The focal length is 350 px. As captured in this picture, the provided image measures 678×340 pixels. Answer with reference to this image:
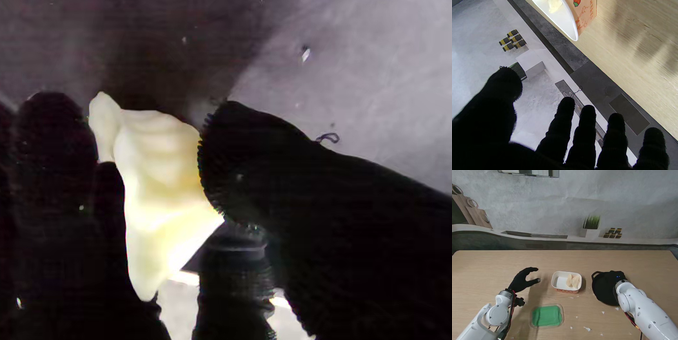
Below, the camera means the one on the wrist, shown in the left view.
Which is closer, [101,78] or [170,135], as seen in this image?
[101,78]

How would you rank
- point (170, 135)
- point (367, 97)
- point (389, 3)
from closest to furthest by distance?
point (389, 3)
point (367, 97)
point (170, 135)

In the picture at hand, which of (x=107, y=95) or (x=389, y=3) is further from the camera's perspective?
(x=107, y=95)

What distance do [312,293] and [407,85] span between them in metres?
0.056

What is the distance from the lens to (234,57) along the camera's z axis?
0.087m

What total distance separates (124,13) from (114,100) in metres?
0.041

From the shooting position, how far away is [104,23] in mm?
80

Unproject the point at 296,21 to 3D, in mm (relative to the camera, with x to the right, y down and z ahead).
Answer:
(14, -30, 77)

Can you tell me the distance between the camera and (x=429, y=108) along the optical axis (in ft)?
0.320

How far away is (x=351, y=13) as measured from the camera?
0.076m

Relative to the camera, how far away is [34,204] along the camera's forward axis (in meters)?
0.072

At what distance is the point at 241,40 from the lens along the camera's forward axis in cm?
8.2

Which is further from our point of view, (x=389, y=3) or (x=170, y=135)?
(x=170, y=135)

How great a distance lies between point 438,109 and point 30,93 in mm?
113

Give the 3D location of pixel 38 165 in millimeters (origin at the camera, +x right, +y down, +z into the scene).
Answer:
(-42, -1, 73)

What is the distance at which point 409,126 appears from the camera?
104 mm

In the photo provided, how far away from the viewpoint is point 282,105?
10.0 cm

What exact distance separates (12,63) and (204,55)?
0.182 feet

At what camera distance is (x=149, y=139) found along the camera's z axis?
4.53 inches

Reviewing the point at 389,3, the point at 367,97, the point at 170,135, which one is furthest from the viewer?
the point at 170,135

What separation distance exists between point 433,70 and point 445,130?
24mm

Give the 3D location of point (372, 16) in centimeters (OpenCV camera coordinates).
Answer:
(2.7, -2.9, 7.6)
